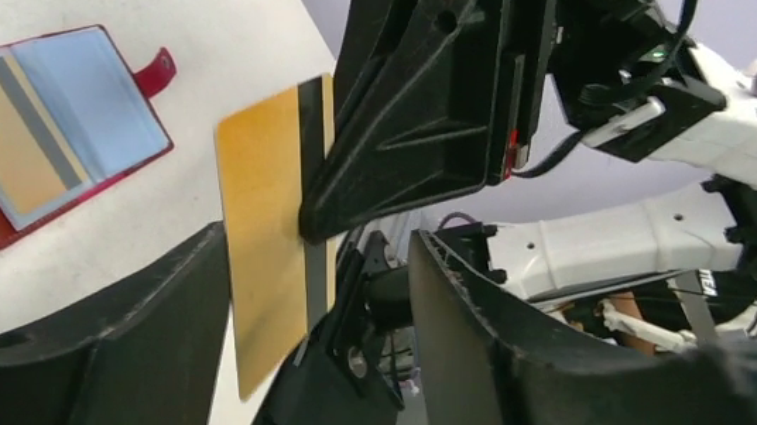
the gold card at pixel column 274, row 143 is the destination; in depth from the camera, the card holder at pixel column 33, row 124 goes closer
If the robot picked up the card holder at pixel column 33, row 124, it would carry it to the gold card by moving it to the right in the frame.
